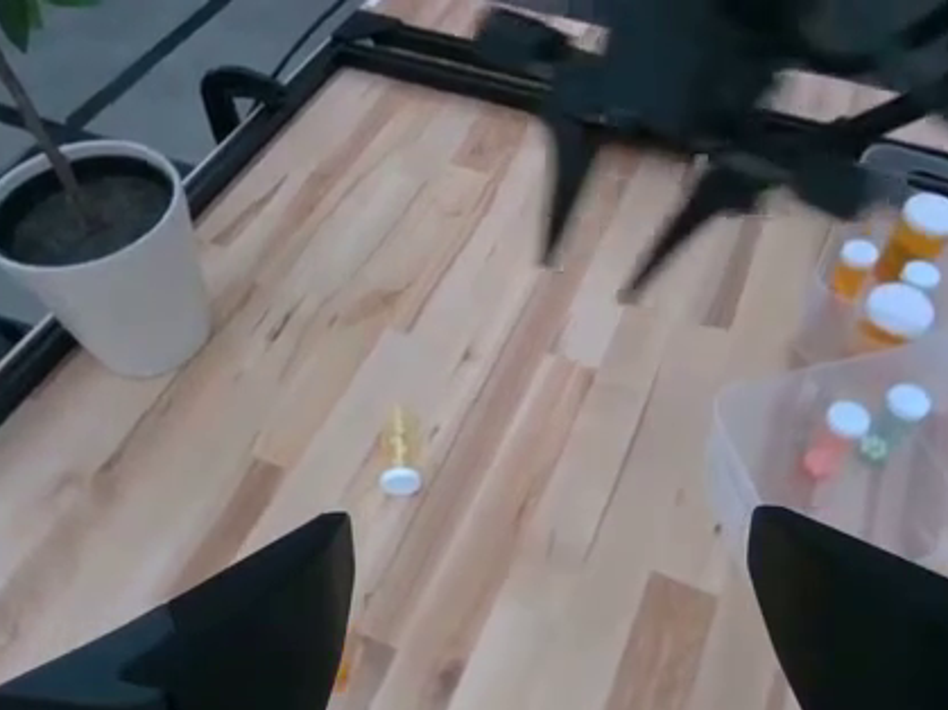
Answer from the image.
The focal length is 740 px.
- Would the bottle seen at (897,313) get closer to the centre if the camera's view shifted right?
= yes
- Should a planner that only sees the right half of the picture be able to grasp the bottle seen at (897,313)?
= yes
